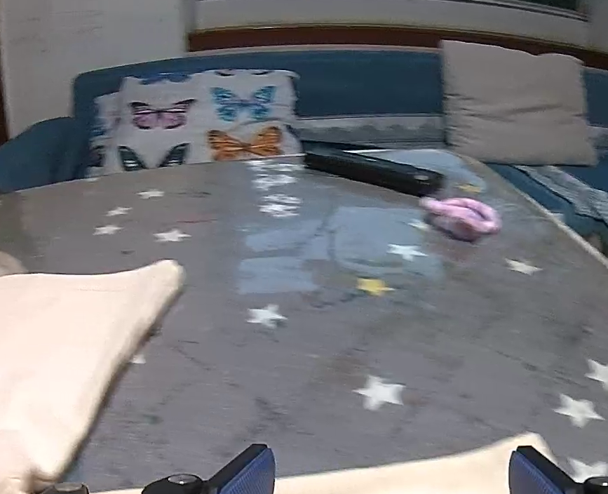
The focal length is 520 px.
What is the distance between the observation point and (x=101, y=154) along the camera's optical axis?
1.65 meters

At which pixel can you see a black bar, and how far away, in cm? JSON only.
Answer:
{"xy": [374, 169], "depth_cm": 52.7}

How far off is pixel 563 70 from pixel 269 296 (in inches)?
74.71

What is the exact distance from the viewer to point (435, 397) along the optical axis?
0.24 metres

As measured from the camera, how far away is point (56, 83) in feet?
6.17

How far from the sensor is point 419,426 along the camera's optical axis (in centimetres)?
22.5

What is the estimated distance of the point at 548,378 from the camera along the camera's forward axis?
24.7 cm

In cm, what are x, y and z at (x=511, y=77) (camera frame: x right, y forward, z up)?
(73.4, 175.4, 65.0)

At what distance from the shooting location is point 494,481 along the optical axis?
0.19 metres

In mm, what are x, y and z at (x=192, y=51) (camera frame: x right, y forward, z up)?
(-471, 2000, 800)

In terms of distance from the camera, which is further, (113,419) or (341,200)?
(341,200)

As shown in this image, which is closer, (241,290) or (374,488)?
(374,488)

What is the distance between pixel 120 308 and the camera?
0.30 m

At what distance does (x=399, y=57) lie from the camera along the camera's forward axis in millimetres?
1792

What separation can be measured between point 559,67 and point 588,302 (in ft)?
5.94

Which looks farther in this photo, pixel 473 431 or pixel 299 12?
pixel 299 12

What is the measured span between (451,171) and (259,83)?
1206mm

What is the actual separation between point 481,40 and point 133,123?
1.61 metres
